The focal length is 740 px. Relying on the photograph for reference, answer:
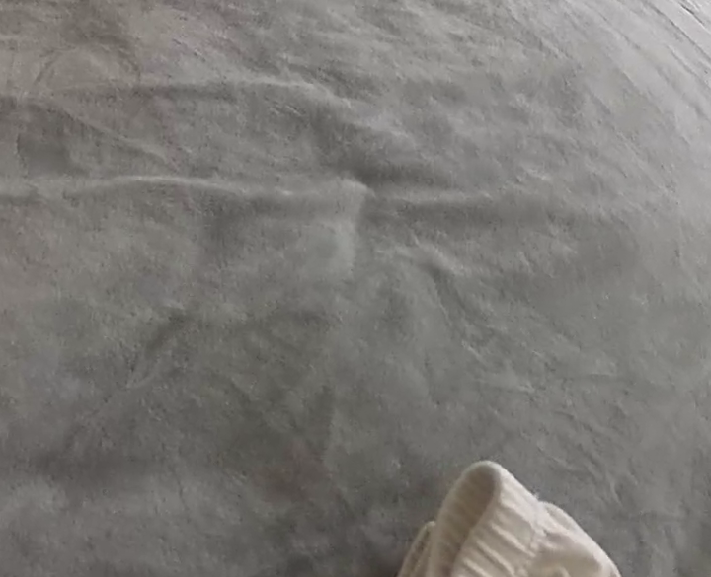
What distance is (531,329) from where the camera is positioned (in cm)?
25.2

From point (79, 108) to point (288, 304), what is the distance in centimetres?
10.6

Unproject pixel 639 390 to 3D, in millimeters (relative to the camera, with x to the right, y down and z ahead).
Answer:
(103, 35, 254)

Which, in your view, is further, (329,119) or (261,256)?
(329,119)

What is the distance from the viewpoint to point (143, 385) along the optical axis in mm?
190

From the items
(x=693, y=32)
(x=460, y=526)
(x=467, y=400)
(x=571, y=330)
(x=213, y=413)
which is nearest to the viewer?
(x=460, y=526)

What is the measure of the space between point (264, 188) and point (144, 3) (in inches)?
4.52

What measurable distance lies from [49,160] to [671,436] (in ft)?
0.771

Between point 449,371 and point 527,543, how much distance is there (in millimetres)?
75

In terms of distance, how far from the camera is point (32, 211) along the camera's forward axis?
0.693 feet

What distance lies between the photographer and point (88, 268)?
20.5 centimetres

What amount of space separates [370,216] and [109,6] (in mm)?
147

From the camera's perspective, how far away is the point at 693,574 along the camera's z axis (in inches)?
8.39

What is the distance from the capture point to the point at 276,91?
0.282 metres

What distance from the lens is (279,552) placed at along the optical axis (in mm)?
173

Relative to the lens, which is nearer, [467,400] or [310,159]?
[467,400]

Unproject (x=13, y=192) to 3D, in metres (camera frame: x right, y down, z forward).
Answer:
(-0.106, -0.034, 0.213)

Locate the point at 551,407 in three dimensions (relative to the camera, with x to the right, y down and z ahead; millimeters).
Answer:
(63, 38, 232)

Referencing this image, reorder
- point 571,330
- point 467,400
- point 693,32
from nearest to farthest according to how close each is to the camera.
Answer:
point 467,400 < point 571,330 < point 693,32

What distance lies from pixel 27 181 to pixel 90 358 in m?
0.069

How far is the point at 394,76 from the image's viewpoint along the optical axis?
0.317 meters

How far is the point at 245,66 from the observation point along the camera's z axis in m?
0.285

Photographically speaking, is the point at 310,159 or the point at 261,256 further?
the point at 310,159
